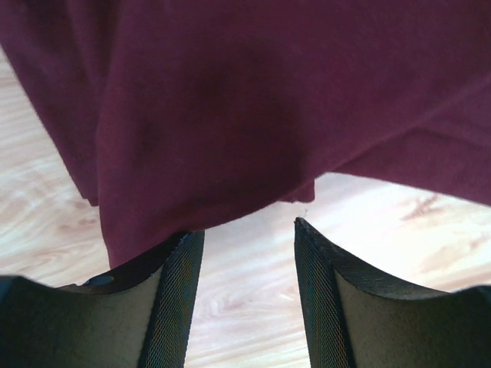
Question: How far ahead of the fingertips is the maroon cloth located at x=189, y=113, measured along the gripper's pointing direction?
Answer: 3.3 centimeters

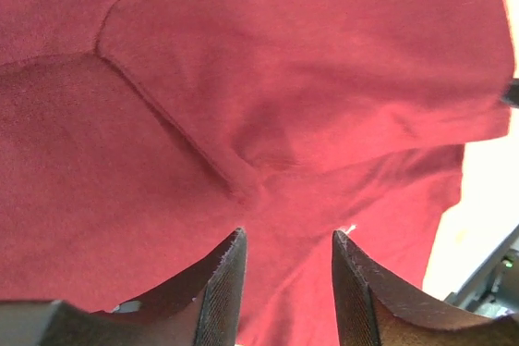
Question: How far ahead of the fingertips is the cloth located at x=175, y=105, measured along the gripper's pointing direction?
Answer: 4.3 centimeters

